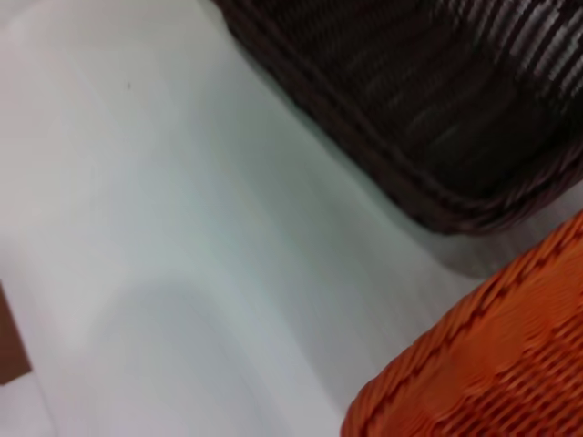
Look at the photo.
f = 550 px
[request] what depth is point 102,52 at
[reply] Approx. 41.8 cm
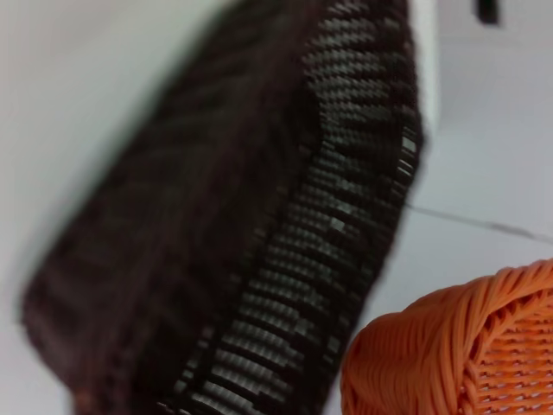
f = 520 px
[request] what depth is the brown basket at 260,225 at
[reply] Approx. 39.2 cm
